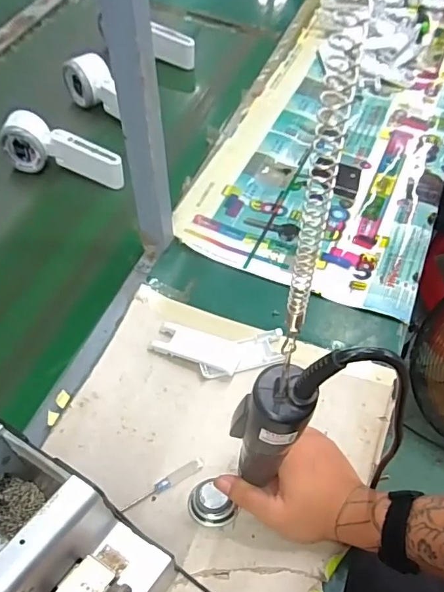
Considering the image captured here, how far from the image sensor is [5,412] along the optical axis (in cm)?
51.0

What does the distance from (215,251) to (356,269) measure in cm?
18.9

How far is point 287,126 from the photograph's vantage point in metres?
0.901

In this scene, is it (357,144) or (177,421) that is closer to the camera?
(177,421)

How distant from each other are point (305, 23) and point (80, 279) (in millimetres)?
781

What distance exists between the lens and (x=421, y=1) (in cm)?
125.5

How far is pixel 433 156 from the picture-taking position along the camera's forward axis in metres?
0.837

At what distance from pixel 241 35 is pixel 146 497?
3.319 feet

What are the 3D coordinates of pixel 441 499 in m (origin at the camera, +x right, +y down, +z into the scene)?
(0.174, 0.158, 0.334)

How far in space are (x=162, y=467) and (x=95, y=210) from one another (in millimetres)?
414

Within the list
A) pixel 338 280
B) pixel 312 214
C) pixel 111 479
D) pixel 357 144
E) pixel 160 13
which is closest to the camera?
pixel 111 479

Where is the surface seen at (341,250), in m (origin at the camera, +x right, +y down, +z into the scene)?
(0.167, -0.052, 0.686)

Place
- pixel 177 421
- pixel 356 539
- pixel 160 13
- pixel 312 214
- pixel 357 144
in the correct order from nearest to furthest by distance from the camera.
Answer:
pixel 356 539 < pixel 177 421 < pixel 312 214 < pixel 357 144 < pixel 160 13

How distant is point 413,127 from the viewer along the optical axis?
0.903 m

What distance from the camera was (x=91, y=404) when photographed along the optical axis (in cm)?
50.9

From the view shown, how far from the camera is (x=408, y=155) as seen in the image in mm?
846

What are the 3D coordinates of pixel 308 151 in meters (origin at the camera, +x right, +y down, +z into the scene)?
(0.144, -0.209, 0.850)

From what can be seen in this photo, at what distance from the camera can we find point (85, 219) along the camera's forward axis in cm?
74.0

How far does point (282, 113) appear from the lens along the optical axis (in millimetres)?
928

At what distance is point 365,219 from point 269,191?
5.81 inches

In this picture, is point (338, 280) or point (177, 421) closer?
point (177, 421)

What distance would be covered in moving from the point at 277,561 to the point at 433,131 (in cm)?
77.6
